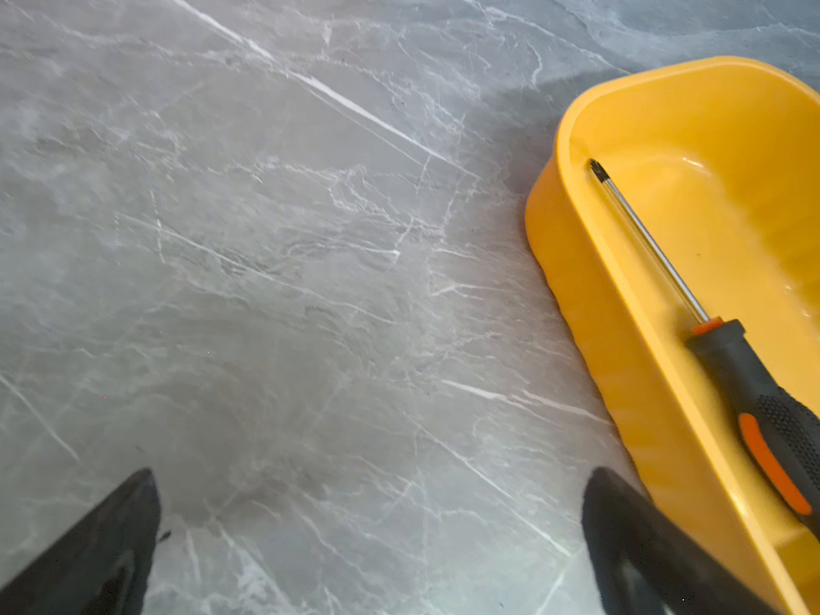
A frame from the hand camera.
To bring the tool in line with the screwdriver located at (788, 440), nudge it right.
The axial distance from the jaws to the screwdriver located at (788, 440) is 3.0 inches.
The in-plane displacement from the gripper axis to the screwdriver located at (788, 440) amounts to 7.4 inches right and 3.0 inches down.
